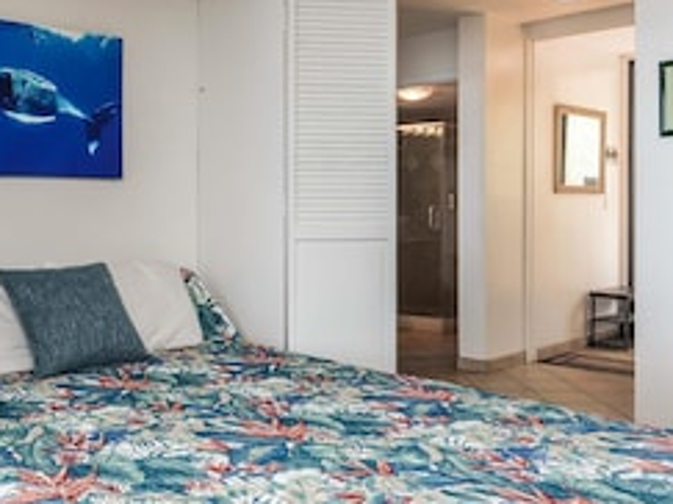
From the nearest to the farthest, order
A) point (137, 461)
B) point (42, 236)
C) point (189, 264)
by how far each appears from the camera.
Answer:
point (137, 461) → point (42, 236) → point (189, 264)

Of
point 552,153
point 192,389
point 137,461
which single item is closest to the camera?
point 137,461

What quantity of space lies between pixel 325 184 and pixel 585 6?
321cm

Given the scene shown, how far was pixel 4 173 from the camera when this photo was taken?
9.67 ft

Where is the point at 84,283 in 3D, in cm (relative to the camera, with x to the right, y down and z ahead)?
(-93, 12, 283)

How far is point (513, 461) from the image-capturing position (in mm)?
1795

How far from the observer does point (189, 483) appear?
5.18 ft

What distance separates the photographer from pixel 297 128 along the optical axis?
3.43 m

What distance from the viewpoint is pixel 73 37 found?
3.15 meters

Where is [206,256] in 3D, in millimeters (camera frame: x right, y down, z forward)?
(-622, 18, 3707)

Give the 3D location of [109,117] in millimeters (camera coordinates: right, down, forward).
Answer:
(-979, -577, 3303)

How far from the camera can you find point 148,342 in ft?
9.93

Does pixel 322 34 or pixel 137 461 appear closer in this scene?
pixel 137 461

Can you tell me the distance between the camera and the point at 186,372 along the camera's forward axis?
8.72 ft

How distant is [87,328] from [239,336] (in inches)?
33.4

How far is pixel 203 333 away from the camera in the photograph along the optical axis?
3.29 metres

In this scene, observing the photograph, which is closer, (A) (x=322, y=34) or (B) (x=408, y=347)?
(A) (x=322, y=34)

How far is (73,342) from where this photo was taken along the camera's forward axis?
102 inches

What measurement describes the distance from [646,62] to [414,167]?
298cm

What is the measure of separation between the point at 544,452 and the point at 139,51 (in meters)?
2.48

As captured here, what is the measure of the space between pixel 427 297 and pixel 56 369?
471 centimetres

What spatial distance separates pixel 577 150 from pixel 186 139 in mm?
3980

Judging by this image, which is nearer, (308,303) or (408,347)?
(308,303)
